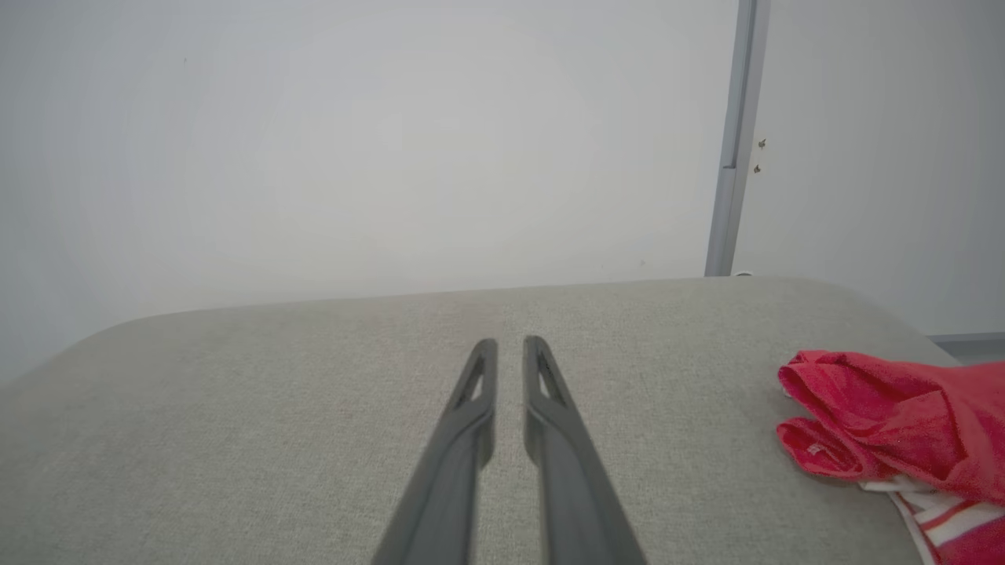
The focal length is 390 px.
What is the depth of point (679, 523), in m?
0.212
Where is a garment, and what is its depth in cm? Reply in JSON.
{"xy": [908, 421], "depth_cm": 18.7}
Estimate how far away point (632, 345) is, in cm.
35.1
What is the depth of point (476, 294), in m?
0.481
